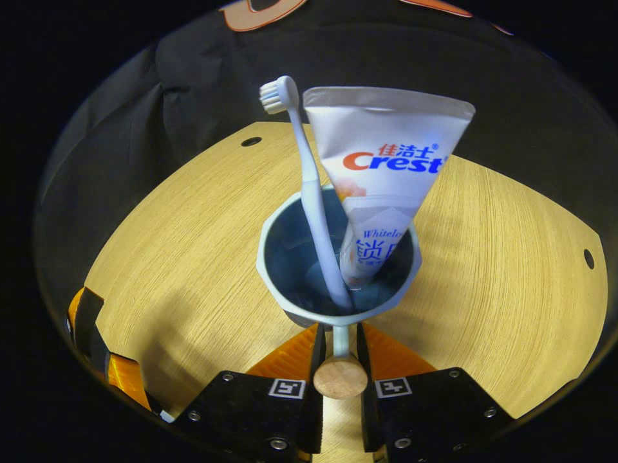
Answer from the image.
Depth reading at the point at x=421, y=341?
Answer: roughly 0.136 meters
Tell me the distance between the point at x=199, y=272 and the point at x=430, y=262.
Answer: roughly 0.260 meters
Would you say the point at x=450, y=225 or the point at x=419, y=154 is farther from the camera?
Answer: the point at x=450, y=225
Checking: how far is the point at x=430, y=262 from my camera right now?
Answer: roughly 0.182 meters
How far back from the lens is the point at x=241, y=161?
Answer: roughly 0.363 meters
